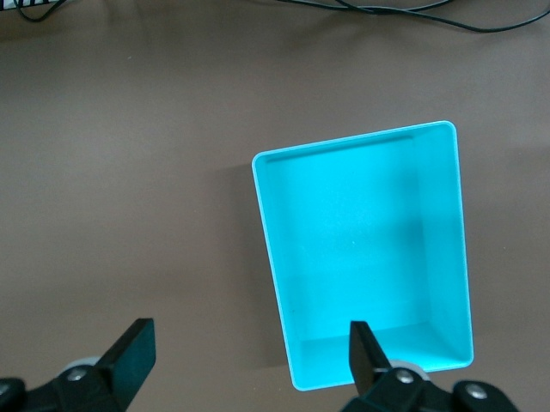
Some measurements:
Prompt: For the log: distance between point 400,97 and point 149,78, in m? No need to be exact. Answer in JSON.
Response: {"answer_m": 0.36}

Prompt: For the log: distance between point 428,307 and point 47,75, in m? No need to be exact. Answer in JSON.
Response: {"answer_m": 0.67}

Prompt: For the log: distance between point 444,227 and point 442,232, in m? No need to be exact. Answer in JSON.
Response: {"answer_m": 0.01}

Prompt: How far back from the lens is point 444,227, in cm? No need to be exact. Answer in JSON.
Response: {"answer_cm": 44}

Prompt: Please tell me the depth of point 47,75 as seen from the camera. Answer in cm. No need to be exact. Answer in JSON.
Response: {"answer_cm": 48}

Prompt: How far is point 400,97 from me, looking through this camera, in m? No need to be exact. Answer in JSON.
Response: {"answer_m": 0.47}

